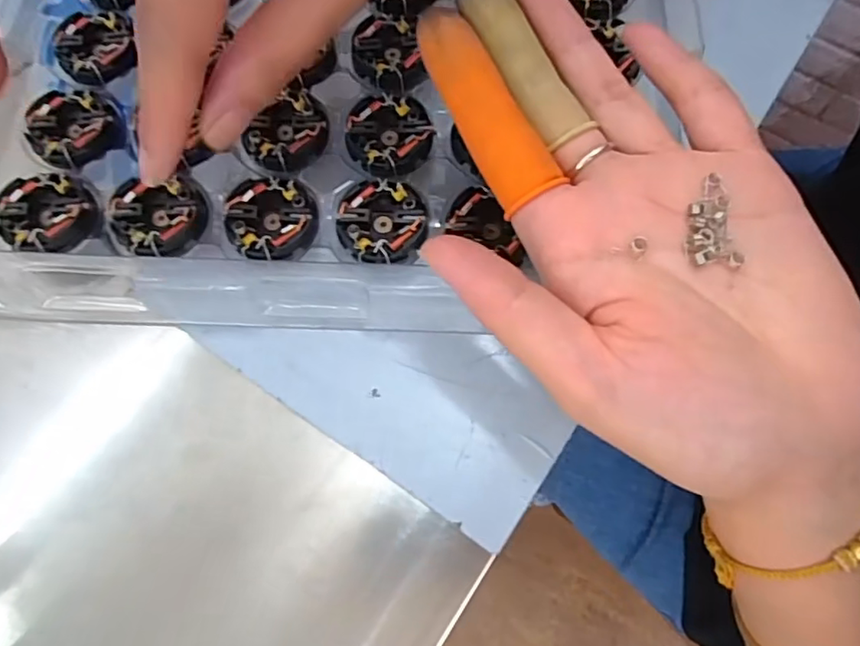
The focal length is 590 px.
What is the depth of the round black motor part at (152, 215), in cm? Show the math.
Opposite edges: (106, 215), (210, 215)
True size ≈ 3.7 cm
Apparent size = 210 - 106 = 104 px
Depth = focal length * true size / apparent size = 590 * 3.7 / 104 = 21.0 cm
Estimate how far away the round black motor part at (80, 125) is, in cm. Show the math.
Opposite edges: (23, 130), (125, 130)
True size ≈ 3.9 cm
Apparent size = 125 - 23 = 102 px
Depth = focal length * true size / apparent size = 590 * 3.9 / 102 = 22.6 cm
